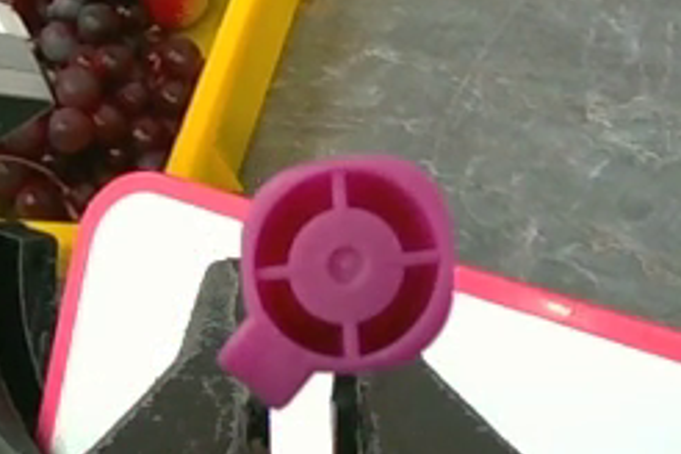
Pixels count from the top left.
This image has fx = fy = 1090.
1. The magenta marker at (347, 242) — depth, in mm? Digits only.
88
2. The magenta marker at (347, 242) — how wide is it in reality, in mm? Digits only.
17
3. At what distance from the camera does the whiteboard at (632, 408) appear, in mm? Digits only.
229
